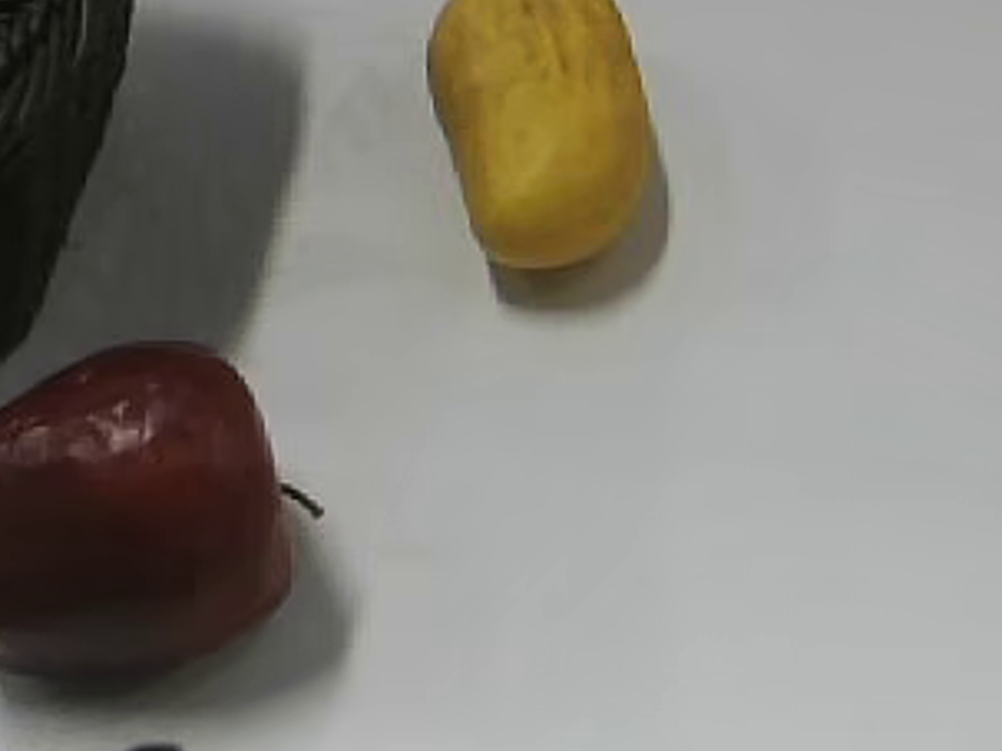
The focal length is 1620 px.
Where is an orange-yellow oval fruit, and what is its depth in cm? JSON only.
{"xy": [540, 104], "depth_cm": 44.1}
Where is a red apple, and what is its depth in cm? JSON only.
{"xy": [104, 514], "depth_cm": 33.4}
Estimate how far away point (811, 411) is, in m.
0.439
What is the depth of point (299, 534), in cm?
40.8
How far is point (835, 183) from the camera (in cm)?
49.5
